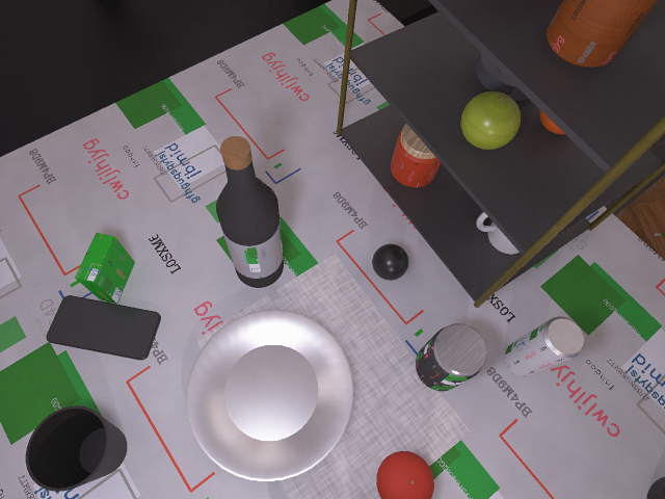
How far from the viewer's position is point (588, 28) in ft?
1.406

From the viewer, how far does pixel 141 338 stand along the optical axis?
684 mm

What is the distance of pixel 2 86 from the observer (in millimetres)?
1904

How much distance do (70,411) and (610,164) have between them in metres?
0.627

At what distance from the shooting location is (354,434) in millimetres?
653

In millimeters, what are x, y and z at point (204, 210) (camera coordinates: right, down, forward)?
(-213, -65, 788)

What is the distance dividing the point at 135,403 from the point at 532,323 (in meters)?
0.595

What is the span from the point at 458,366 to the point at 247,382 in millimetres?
291

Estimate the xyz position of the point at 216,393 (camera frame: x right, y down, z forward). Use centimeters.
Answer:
(-16.1, 19.9, 65.8)

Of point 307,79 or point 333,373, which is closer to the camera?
point 333,373

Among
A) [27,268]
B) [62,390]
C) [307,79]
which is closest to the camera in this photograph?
[62,390]

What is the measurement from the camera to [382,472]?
23.23 inches

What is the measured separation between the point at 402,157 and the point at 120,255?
0.454 meters

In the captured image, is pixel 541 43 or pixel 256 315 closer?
pixel 541 43

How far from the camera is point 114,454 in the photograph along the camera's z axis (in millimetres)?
569

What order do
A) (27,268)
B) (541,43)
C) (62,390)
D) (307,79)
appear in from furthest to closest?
(307,79) > (27,268) > (62,390) > (541,43)

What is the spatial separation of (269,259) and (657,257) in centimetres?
65.0

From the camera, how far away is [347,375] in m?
0.669

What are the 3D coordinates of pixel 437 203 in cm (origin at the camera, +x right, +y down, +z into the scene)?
(18.0, -7.9, 81.0)

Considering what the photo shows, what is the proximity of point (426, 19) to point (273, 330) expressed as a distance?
534 millimetres

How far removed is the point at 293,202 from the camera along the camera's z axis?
804mm

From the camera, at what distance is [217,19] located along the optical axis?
2136 millimetres

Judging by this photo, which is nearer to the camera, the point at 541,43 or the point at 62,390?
the point at 541,43
